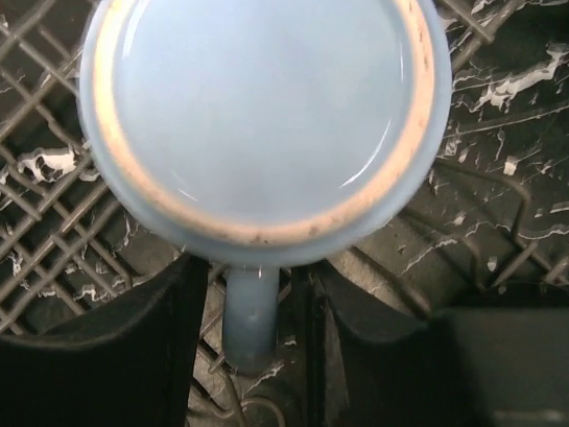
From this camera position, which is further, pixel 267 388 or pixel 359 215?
pixel 267 388

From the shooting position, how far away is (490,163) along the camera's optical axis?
7.99 inches

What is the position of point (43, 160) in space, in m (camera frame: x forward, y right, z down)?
(0.207, -0.125, -0.028)

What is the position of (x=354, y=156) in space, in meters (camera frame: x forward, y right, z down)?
(0.106, 0.018, -0.015)

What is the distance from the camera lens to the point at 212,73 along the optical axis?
107 millimetres

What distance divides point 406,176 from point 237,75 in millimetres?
52

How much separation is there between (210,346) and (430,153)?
143 mm

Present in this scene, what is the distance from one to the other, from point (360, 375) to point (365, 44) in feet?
0.281

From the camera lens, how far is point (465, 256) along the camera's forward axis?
0.201 m

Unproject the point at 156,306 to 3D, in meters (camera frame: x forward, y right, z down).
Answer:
(0.086, -0.027, 0.020)

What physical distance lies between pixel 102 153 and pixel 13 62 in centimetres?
15.6

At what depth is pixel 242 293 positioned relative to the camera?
0.390 ft

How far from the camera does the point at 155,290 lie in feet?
0.313

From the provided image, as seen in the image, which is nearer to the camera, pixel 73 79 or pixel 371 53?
pixel 371 53

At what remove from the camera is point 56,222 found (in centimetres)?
20.5

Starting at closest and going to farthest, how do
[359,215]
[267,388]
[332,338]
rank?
1. [332,338]
2. [359,215]
3. [267,388]

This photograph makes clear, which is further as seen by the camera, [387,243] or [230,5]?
[387,243]

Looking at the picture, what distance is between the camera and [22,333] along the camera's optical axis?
0.665 feet

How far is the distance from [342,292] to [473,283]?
0.131 meters

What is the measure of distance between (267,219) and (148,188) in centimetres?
3.2

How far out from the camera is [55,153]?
8.17 inches

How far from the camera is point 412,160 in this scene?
107 millimetres

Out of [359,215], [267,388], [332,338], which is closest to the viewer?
[332,338]
